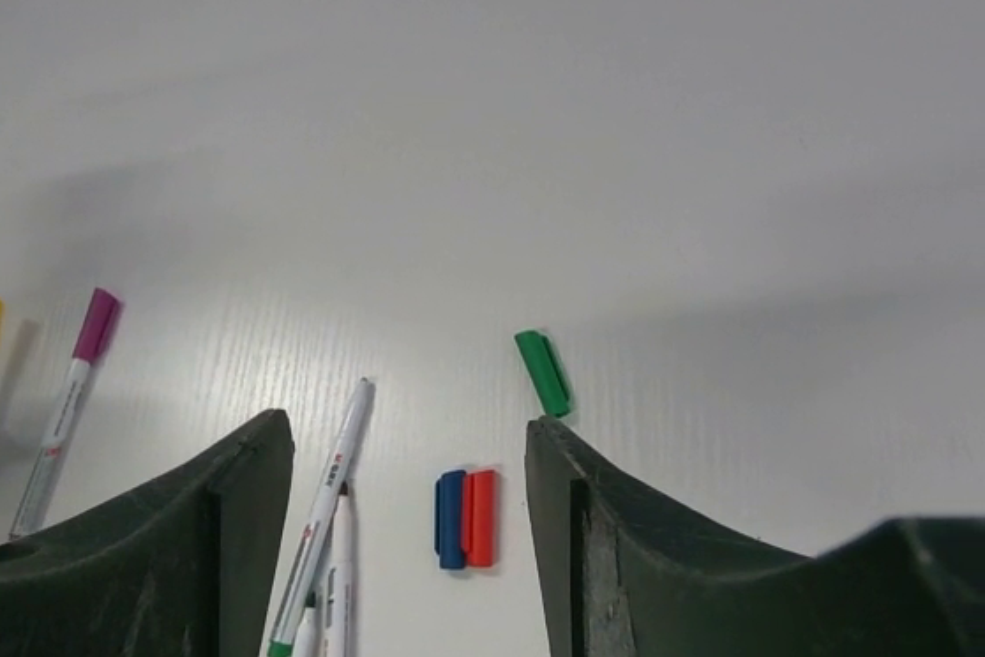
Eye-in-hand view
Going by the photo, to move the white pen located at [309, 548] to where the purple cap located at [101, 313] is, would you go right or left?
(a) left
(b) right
(a)
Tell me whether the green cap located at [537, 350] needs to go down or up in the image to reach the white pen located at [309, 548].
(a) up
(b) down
(b)
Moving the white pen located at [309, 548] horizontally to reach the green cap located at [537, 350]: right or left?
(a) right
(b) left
(a)
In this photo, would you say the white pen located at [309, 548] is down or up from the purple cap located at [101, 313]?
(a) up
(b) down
(b)
